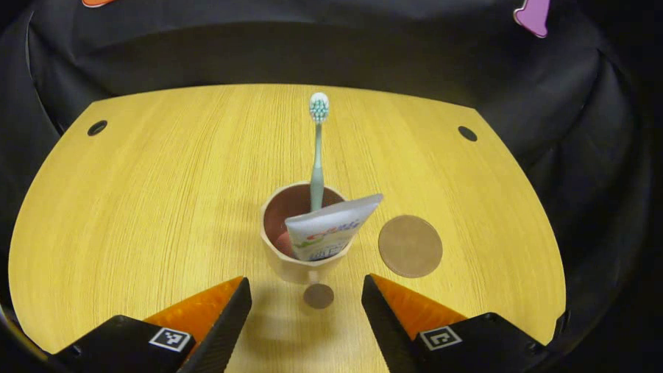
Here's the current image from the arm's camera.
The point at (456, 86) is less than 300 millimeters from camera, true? No
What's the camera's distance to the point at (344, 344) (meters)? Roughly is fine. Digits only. 0.18
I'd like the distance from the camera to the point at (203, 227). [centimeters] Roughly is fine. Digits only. 23
